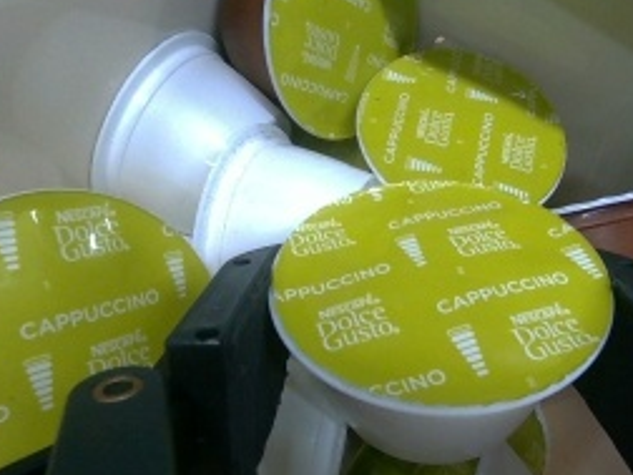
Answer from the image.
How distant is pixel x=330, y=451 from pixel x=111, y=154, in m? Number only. 0.079
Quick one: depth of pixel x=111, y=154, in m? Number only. 0.125
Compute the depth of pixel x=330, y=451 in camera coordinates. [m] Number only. 0.096
